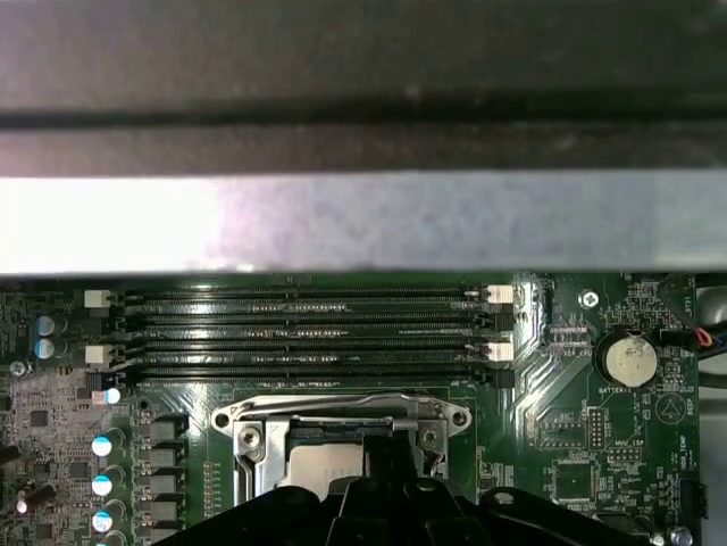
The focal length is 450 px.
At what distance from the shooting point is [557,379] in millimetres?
178

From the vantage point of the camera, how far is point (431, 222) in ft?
0.098

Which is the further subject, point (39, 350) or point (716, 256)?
point (39, 350)

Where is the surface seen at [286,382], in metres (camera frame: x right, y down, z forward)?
(-0.029, 0.041, 0.178)

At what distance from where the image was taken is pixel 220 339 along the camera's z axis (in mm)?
178

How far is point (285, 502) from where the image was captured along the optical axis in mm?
102

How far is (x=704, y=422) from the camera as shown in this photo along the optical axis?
0.630 ft

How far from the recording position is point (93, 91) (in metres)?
0.029

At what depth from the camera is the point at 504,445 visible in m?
0.178

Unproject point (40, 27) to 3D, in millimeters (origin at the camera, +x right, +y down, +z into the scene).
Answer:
(-21, -16, 29)

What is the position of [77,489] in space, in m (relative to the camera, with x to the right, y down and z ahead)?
(-0.114, 0.085, 0.179)

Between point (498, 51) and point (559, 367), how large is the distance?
0.173 meters

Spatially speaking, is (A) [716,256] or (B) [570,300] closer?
(A) [716,256]

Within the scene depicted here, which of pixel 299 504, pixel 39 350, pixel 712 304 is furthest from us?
pixel 712 304

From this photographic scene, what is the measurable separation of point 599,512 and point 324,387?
4.73 inches

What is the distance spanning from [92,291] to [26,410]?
64 millimetres

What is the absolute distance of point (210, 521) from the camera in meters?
0.092

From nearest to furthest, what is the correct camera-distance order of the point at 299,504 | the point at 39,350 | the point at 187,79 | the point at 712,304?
the point at 187,79 < the point at 299,504 < the point at 39,350 < the point at 712,304

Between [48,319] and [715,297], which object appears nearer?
[48,319]

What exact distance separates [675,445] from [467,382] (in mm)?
87

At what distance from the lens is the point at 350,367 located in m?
0.177

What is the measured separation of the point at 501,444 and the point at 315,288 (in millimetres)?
96

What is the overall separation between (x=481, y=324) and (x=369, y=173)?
146 mm
